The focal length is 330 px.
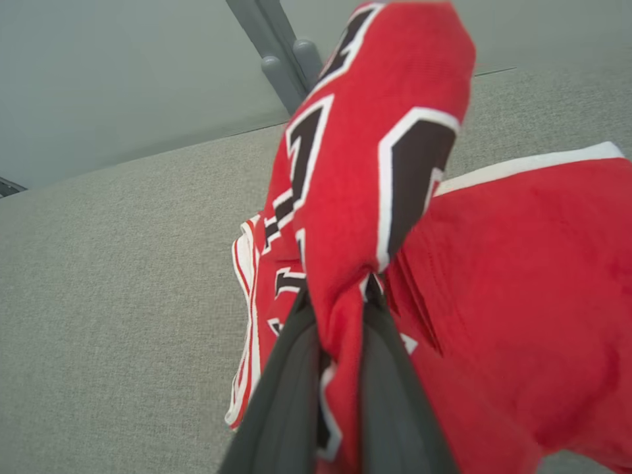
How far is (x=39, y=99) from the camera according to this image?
0.648 m

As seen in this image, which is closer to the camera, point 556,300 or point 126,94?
point 556,300

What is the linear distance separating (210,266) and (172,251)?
49 millimetres

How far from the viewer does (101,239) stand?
0.349 metres

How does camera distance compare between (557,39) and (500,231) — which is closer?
(500,231)

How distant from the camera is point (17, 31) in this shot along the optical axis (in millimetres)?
513

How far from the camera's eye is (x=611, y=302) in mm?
149

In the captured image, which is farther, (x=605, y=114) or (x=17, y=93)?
(x=17, y=93)

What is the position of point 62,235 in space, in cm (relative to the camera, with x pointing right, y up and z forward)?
(-29.3, 0.2, 38.1)

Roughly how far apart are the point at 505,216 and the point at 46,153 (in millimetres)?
1019

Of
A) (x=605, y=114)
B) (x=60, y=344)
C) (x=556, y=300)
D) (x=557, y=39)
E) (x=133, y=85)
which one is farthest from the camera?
(x=133, y=85)

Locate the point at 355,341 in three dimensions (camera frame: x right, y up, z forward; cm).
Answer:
(0.9, -2.3, 7.1)

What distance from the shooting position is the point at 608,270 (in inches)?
6.15

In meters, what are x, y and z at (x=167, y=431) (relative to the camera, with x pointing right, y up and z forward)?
(-0.112, -0.147, 0.248)

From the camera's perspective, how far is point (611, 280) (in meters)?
0.154

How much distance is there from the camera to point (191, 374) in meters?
0.254

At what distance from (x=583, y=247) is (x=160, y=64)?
0.658 m

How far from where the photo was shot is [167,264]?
0.985 ft

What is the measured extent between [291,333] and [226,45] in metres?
0.591

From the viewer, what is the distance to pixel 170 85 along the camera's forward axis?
0.614m

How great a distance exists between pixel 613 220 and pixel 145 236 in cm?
36.4

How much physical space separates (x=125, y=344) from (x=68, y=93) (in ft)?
1.973

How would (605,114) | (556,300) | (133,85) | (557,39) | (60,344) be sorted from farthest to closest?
(133,85) → (557,39) → (60,344) → (605,114) → (556,300)
